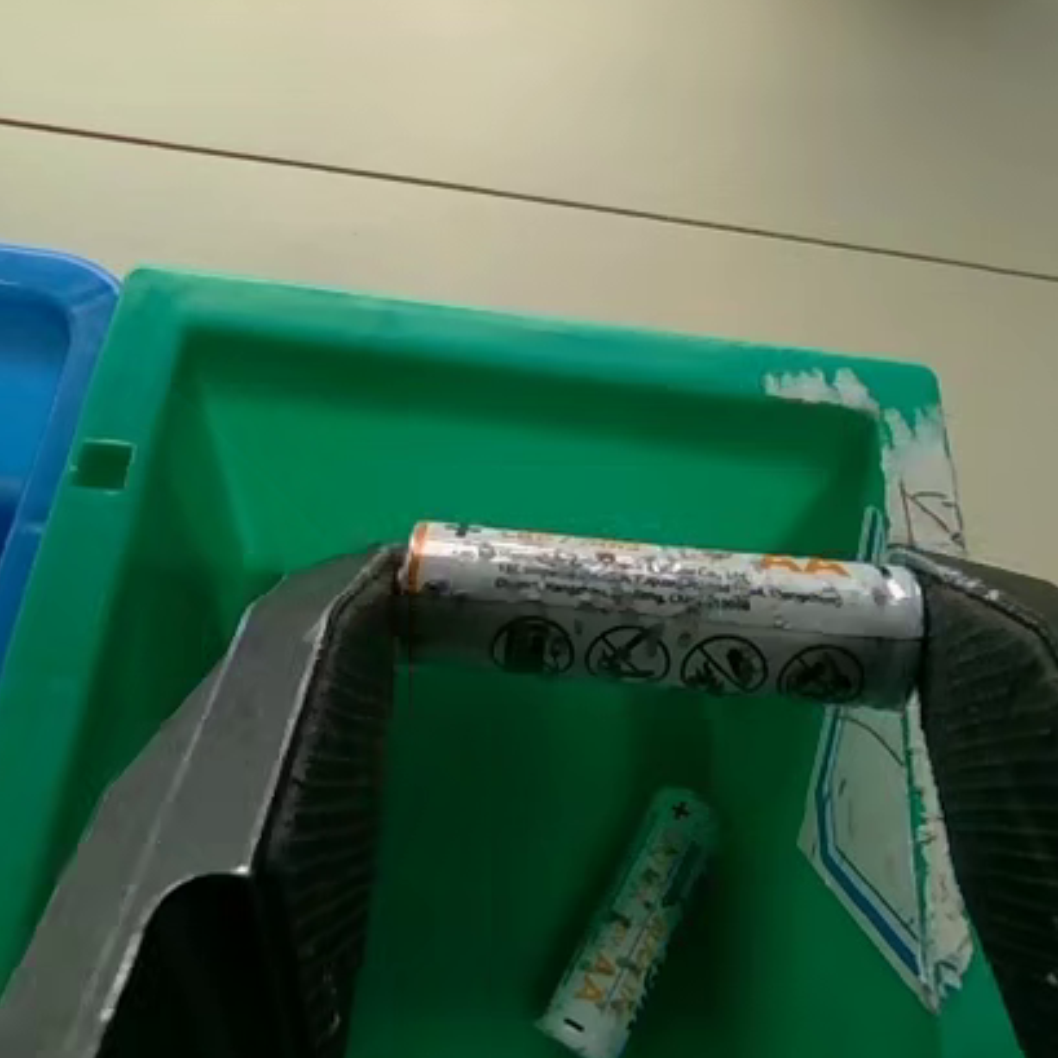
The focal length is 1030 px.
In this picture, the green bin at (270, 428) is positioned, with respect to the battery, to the left.
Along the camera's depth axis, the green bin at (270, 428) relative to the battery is farther.
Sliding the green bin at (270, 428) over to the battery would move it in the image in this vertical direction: down.
